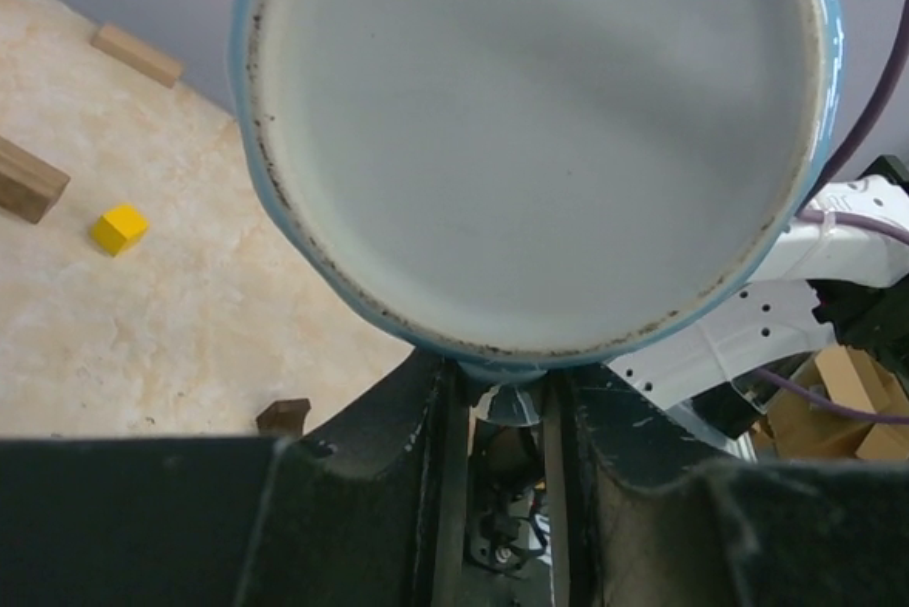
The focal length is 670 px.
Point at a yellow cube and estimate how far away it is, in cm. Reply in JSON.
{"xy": [121, 227], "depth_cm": 49.3}
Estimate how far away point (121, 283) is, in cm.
49.4
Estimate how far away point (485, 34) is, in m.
0.079
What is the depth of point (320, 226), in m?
0.087
